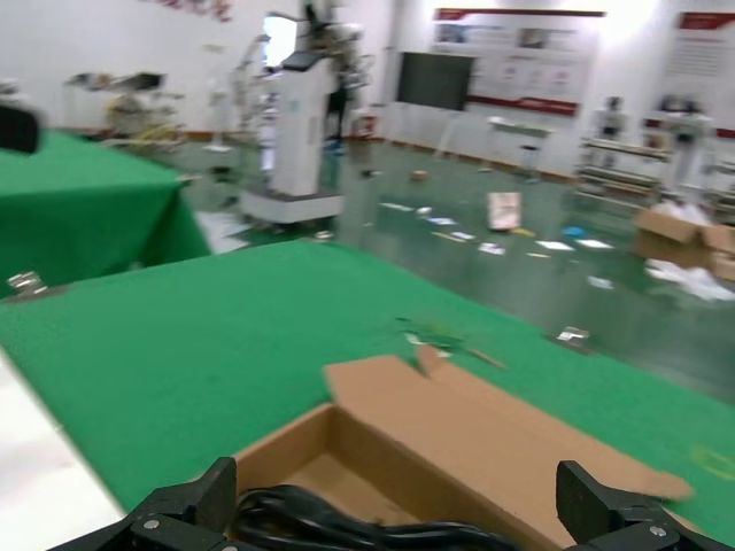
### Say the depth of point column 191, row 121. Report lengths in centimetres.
608.9 centimetres.

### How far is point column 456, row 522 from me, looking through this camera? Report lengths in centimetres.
33.2 centimetres.

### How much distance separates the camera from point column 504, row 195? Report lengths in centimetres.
409.4 centimetres.

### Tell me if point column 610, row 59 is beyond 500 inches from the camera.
No.

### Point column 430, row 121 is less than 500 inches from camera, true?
Yes.

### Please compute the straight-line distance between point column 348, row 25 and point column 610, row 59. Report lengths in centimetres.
469.8 centimetres.

